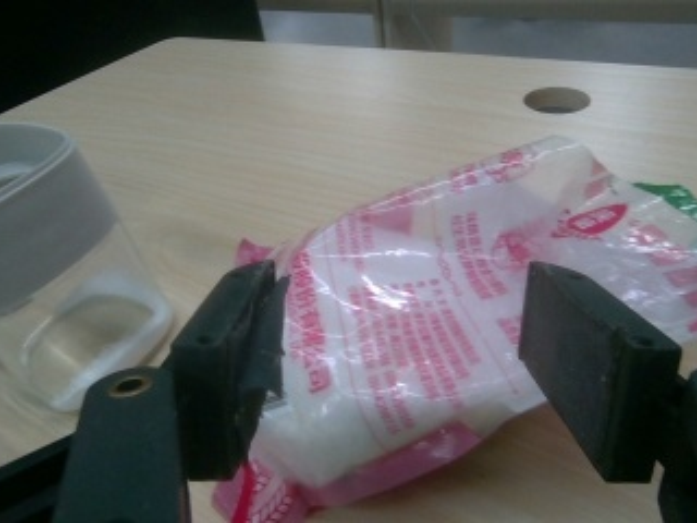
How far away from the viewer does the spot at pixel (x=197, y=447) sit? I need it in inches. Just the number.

2.8

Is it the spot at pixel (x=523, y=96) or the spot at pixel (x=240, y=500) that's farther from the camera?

spot at pixel (x=523, y=96)

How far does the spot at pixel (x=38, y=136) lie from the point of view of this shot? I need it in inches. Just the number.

7.8

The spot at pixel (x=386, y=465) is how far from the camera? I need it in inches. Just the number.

5.9

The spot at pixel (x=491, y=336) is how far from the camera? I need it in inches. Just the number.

6.2

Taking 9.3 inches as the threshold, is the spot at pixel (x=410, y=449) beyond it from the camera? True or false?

false

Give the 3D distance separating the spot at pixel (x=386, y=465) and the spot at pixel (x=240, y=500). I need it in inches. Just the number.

1.9

